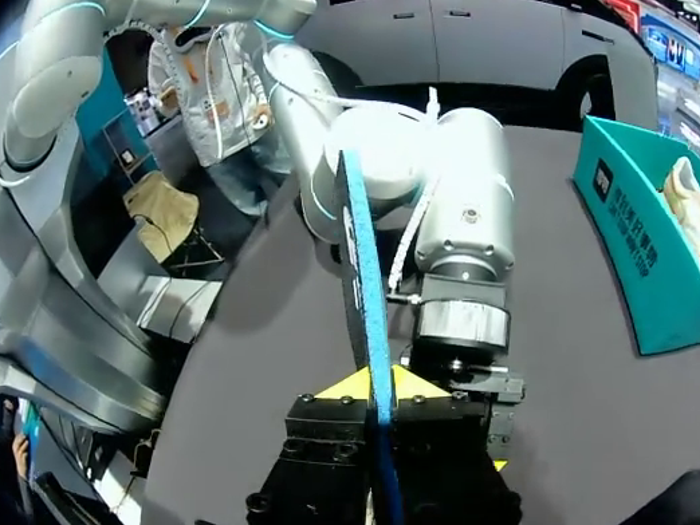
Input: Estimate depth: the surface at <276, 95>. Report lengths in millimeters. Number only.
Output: 347
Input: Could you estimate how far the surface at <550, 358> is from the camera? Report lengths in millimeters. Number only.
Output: 243
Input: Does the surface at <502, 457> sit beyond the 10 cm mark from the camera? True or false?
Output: true
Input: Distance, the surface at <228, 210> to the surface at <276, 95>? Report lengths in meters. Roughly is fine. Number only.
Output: 2.08
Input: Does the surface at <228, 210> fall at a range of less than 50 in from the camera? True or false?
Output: false
